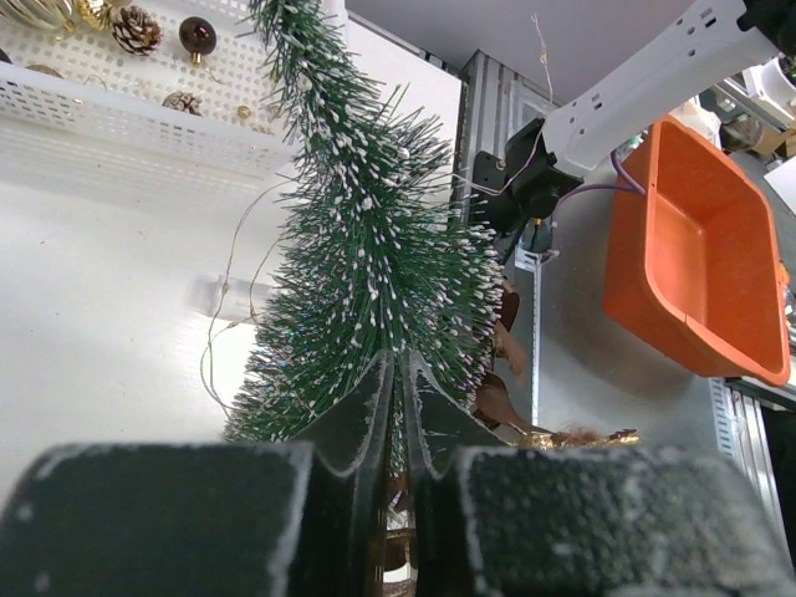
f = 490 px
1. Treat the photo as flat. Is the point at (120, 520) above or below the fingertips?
In the photo, the point at (120, 520) is below the fingertips.
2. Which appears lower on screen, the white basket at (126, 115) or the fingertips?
The fingertips are lower in the photo.
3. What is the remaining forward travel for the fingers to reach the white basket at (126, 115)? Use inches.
11.3 inches from the fingertips.
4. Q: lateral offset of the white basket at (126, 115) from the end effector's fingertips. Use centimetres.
About 22.3 centimetres left.
